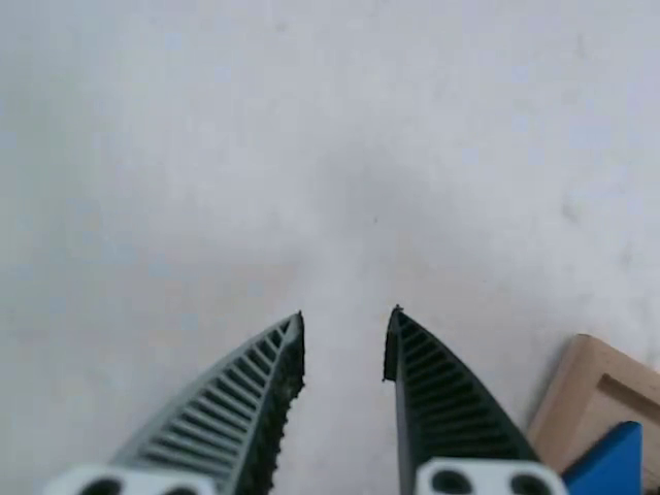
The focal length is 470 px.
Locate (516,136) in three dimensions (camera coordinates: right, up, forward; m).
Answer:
(0.067, 0.036, 0.162)

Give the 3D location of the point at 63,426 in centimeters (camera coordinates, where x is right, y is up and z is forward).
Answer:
(-8.0, -5.7, 14.6)

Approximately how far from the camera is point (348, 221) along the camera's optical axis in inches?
6.13

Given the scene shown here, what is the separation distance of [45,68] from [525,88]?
163 mm

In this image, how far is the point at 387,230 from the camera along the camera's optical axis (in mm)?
156

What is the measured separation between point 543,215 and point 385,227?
5.4 cm

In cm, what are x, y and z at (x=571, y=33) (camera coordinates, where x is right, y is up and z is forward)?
(8.9, 7.3, 16.6)

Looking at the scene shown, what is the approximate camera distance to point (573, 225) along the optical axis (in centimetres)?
15.9

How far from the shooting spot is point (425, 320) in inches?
6.05

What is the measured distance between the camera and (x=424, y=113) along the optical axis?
0.528 ft

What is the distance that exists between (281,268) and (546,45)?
0.121 meters

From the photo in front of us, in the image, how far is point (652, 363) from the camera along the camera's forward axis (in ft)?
0.513

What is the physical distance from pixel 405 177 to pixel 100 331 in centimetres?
11.1

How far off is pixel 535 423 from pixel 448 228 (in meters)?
0.067

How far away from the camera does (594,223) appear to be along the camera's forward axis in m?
0.160

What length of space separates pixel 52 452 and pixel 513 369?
5.82 inches

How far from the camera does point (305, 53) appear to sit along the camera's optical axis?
0.530ft

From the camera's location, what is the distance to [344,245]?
155 mm
